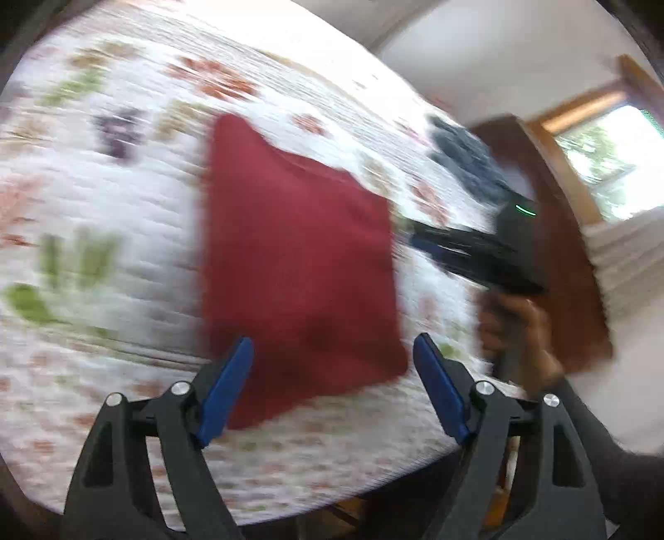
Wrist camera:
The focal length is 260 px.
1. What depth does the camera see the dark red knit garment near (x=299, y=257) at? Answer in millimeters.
206 millimetres.
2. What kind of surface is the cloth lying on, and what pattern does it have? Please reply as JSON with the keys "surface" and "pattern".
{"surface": "white quilted cover", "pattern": "floral and leafy"}
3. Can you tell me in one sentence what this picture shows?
A gripper with two blue-padded fingers points at a dark red piece of cloth lying on a floral quilted cover, while a person's hand holds another dark device at the right near a blue-grey bundle of cloth.
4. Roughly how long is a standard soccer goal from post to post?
About 7.3 metres (24 feet)
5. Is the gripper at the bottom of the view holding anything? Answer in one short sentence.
No, its two fingers are open and don't appear to be gripping anything.
